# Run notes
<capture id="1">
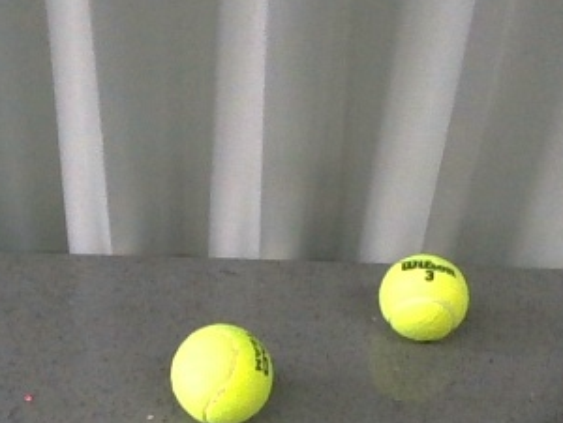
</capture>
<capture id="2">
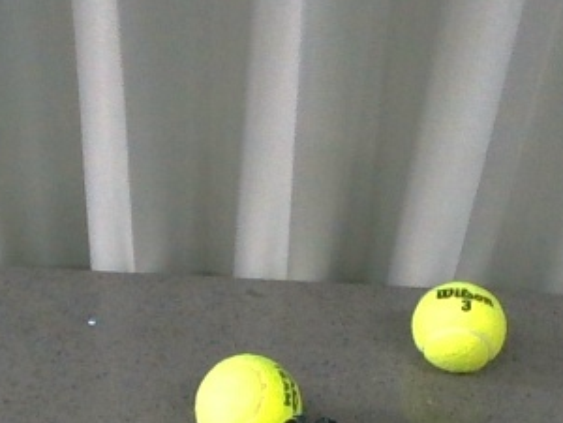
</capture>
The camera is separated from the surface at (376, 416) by 0.53 metres.
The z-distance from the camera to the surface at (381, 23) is 0.61 metres.
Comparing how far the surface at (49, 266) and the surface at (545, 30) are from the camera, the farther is the surface at (49, 266).
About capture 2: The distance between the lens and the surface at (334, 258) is 0.70 metres.
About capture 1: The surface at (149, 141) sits 0.67 metres from the camera.
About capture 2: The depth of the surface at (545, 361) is 0.61 metres.
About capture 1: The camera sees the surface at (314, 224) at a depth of 0.72 metres.
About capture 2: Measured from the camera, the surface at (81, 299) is 0.63 metres away.
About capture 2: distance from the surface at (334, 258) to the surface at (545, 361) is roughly 0.20 metres
